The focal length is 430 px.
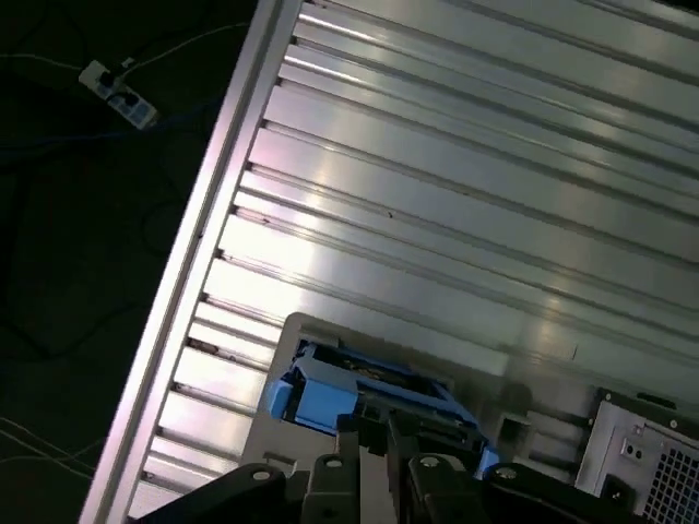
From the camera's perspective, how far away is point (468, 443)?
0.21 metres

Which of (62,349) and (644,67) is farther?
(62,349)

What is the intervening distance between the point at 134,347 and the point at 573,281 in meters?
1.15

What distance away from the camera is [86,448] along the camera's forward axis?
1.18 metres

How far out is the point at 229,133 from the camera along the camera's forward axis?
376 mm

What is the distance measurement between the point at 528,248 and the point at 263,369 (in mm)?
251

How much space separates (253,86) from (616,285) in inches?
14.34

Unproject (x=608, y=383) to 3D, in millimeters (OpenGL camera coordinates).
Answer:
(225, -100, -370)

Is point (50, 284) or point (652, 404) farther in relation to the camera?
point (50, 284)

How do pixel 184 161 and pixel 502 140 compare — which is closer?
pixel 502 140

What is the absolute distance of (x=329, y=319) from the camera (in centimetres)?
37.1

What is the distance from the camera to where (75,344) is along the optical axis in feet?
3.90

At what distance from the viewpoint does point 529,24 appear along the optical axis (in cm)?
38.2

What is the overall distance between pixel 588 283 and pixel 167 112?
3.895 feet

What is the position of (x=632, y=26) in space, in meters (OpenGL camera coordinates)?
(0.253, 0.215, -0.380)

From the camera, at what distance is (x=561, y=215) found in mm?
375

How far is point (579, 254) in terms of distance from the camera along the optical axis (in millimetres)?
374

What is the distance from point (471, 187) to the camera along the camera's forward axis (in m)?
0.38

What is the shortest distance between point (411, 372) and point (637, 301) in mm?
211

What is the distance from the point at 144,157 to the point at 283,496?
4.197 feet

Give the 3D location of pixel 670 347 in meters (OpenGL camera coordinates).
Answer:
(0.280, -0.069, -0.372)
